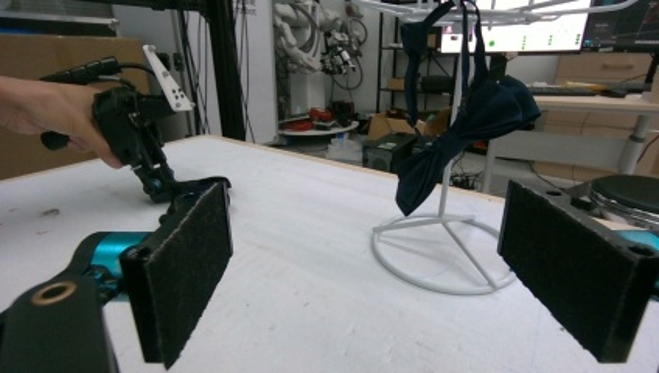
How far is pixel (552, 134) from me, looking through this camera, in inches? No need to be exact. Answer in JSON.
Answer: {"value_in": 65}
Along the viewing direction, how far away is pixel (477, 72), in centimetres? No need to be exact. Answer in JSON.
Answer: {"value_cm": 22}
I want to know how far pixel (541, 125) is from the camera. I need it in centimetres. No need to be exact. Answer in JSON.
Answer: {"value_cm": 218}
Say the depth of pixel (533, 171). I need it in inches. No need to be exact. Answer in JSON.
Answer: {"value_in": 93}
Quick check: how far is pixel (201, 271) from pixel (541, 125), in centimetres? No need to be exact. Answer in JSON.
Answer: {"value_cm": 256}
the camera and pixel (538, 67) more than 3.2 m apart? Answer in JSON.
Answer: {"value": false}
